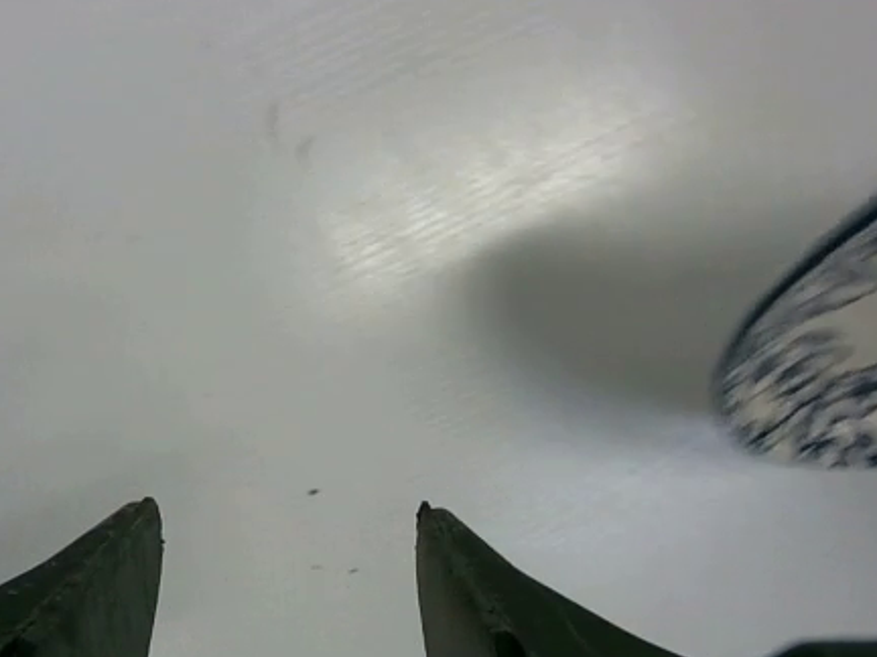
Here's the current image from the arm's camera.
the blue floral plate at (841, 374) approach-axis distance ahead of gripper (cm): 10.6
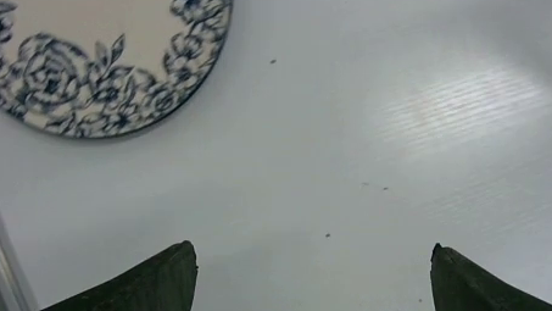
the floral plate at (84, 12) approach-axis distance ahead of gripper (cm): 26.2
